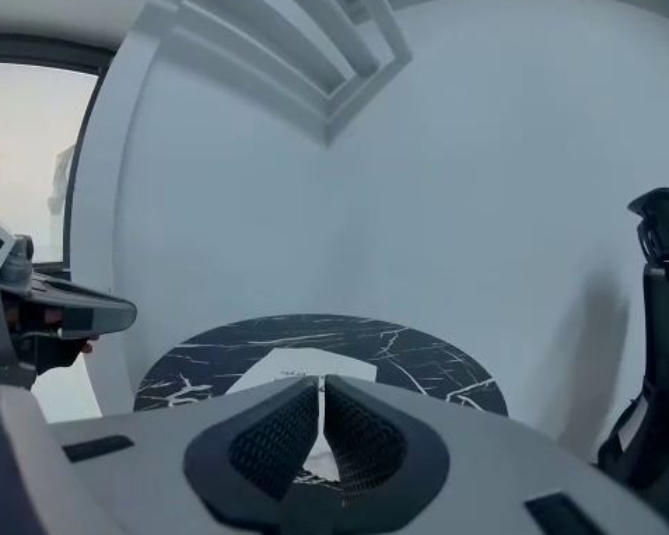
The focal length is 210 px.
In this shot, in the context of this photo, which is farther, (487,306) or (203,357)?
(487,306)

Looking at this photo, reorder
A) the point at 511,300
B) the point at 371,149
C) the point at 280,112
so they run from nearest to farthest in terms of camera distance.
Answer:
the point at 511,300, the point at 280,112, the point at 371,149

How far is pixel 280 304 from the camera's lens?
2.951ft

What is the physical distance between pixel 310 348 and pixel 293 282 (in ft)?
1.481

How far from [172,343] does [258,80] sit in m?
1.088

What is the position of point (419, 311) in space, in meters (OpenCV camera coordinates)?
(0.376, 0.193, 0.892)

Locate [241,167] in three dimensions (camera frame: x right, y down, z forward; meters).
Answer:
(-0.344, -0.378, 0.703)

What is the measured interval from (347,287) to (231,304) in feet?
1.934

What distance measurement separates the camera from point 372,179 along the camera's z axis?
1.004 m

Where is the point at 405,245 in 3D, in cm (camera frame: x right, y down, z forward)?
(32.0, -9.9, 93.2)

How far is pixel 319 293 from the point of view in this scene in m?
1.131

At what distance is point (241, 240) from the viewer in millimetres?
726

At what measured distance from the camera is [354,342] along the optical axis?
61.3 cm

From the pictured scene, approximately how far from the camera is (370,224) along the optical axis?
1.022 meters

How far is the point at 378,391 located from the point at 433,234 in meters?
0.901

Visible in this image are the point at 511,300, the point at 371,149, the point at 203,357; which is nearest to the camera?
the point at 203,357

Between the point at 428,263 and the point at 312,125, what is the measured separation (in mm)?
942

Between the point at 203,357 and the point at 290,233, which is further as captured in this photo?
the point at 290,233

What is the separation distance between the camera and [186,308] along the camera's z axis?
22.06 inches

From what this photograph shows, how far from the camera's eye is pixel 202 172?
58.0 cm

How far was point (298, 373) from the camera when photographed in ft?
1.305

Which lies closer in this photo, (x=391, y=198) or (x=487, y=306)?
(x=487, y=306)

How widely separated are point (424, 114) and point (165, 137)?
106.2cm
